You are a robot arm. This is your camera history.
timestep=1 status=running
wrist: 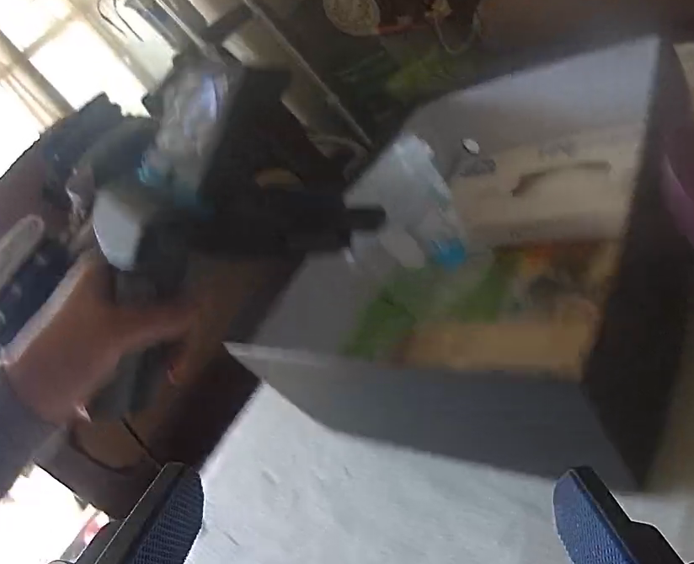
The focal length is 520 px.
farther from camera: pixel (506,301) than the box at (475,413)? yes
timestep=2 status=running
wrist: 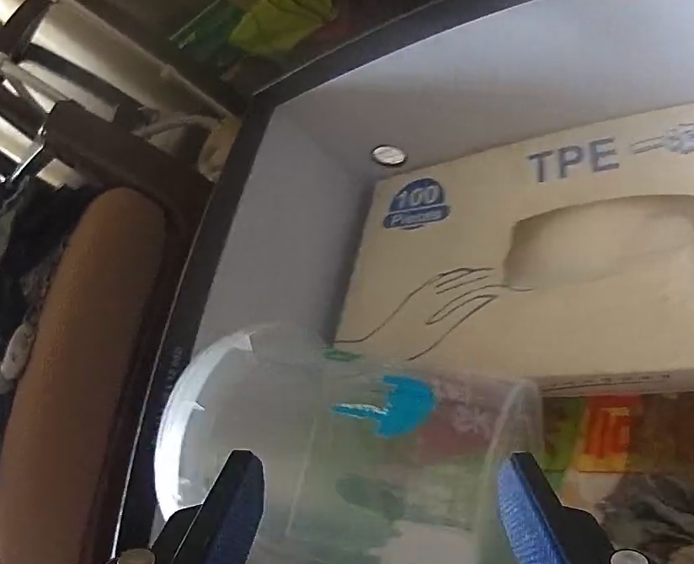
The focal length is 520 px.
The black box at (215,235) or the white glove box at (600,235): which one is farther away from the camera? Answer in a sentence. My answer is the black box.
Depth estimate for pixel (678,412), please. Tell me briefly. Close to 0.162 m.
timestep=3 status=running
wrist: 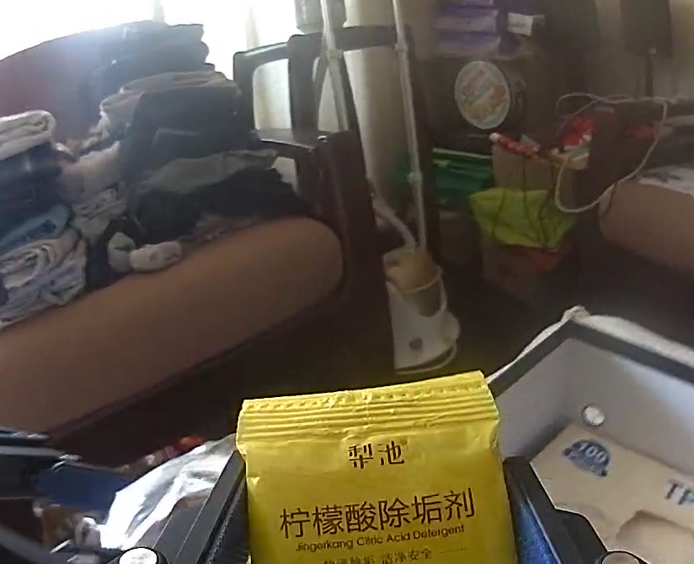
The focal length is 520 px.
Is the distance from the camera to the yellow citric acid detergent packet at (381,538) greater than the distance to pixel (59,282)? no
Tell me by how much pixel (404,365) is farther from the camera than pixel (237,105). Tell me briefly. 0.236 m more distance.
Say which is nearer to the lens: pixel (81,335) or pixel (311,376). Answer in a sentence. The nearer one is pixel (81,335).
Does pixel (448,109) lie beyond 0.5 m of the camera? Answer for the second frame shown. no
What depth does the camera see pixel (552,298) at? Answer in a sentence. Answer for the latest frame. I'd estimate 1.298 m.
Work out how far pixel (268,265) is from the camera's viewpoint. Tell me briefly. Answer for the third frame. 0.861 m or so.
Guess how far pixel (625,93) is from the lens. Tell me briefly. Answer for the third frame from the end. 0.383 m.
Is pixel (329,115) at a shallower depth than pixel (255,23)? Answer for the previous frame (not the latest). yes
